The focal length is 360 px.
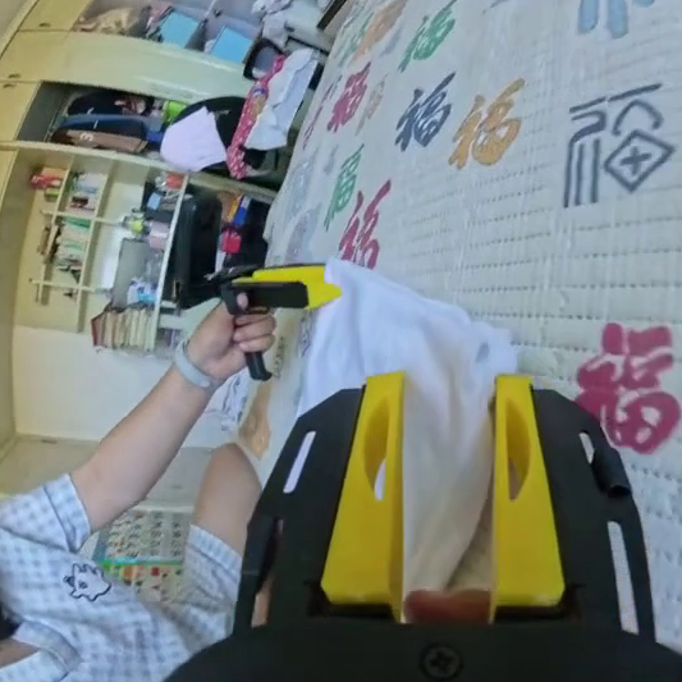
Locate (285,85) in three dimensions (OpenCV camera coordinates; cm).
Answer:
(-25.6, -91.8, 115.8)

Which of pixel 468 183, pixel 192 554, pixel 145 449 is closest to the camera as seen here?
pixel 468 183

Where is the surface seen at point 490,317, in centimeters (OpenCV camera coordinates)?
(6.8, -1.2, 15.6)

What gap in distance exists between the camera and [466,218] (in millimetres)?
185

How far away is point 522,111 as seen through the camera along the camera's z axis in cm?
15.6

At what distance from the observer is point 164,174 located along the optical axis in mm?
1978

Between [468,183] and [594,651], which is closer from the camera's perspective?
[594,651]

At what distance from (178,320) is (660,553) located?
241.8cm

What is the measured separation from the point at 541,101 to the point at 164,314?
2371 mm

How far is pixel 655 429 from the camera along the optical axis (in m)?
0.08

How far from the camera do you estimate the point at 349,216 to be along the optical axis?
0.35 meters

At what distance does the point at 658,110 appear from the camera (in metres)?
0.09

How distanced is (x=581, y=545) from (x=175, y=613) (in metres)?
0.58

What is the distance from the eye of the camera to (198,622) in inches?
16.10

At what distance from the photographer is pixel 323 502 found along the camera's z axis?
0.250 ft

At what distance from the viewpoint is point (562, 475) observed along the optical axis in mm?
66

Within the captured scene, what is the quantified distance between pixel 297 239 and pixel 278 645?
54.4cm

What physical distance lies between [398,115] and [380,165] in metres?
0.05

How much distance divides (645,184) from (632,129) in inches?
1.13

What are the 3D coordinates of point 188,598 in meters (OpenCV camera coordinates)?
(-0.276, 0.391, 0.476)

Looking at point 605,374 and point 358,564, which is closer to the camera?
point 358,564

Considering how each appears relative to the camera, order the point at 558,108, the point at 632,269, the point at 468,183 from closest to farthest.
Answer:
the point at 632,269 < the point at 558,108 < the point at 468,183

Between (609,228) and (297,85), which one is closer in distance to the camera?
(609,228)
